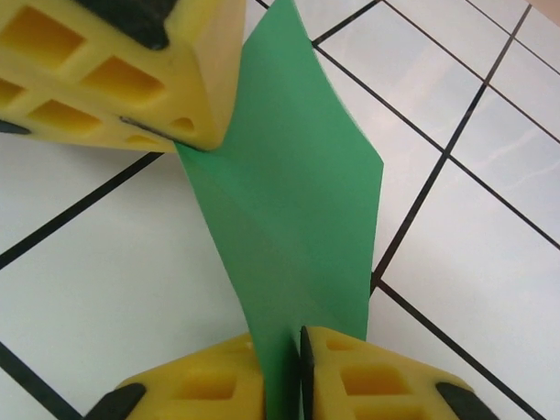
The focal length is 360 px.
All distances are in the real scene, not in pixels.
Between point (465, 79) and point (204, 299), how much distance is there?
23.9 centimetres

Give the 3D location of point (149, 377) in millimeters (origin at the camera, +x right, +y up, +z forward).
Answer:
(-24, -31, 67)

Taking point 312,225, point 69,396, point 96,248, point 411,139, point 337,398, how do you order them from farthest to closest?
point 411,139 > point 312,225 > point 96,248 > point 69,396 > point 337,398

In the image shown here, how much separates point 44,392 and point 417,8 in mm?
325

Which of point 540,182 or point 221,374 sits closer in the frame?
point 221,374

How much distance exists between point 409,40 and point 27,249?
0.839 feet

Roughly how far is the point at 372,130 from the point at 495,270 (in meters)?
0.094

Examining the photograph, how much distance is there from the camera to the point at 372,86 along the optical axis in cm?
21.2

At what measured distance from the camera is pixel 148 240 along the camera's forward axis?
0.126 meters

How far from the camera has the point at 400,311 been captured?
0.147 meters

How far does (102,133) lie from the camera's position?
7.2 centimetres

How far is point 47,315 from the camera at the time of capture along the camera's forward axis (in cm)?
10.5

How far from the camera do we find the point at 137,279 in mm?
119

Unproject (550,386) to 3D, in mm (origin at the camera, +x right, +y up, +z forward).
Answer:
(118, -77, 155)

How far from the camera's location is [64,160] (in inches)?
5.07

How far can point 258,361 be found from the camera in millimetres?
68

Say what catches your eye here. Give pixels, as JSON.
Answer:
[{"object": "paper", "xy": [296, 193]}]

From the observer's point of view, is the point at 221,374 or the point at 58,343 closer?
the point at 221,374
